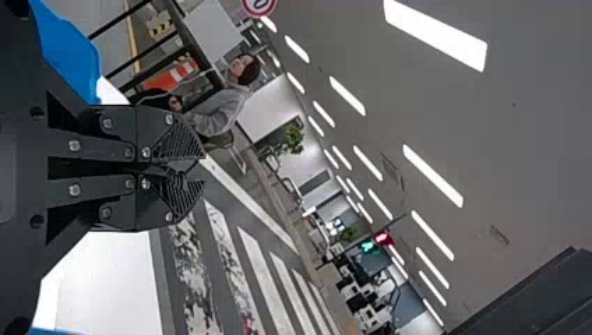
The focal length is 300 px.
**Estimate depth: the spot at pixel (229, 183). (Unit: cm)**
Approx. 497.2 centimetres

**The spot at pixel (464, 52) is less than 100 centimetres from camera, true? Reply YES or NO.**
NO

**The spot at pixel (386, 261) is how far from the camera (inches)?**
Approx. 374.7 inches

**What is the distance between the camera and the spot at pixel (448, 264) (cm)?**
Approx. 632.0 centimetres

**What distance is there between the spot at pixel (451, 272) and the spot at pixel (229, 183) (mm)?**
Approx. 5028 millimetres

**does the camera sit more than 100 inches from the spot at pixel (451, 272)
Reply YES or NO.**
YES

